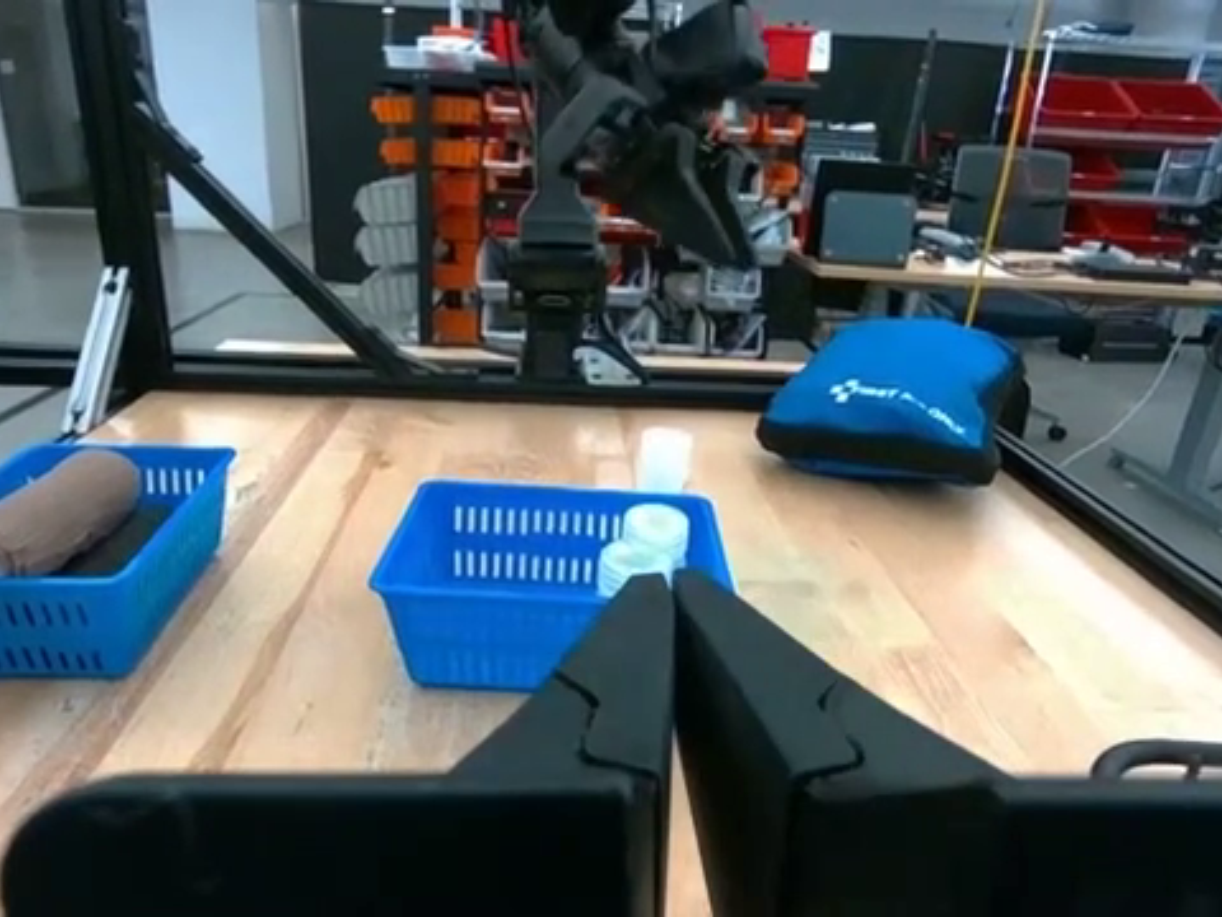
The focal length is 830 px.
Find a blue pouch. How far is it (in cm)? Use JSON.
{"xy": [882, 411], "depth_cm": 57.4}
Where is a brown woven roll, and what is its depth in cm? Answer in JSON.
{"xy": [47, 523], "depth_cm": 35.5}
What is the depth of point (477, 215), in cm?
267.3
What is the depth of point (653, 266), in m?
2.361
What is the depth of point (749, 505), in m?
0.569
